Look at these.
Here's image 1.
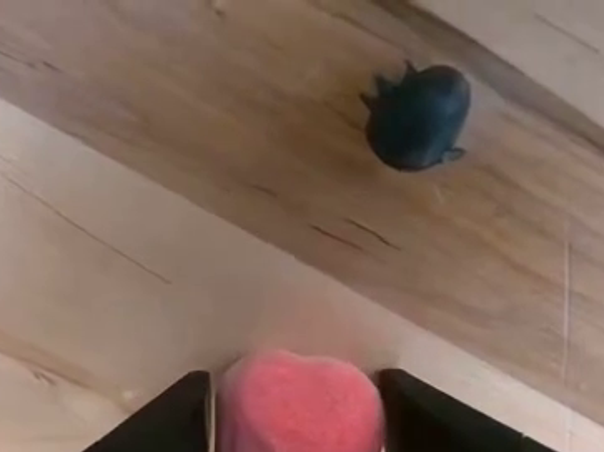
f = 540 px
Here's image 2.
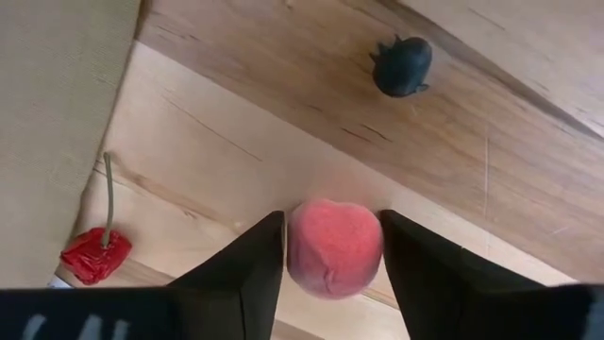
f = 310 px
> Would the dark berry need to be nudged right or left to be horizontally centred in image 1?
Left
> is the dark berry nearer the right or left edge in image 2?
Right
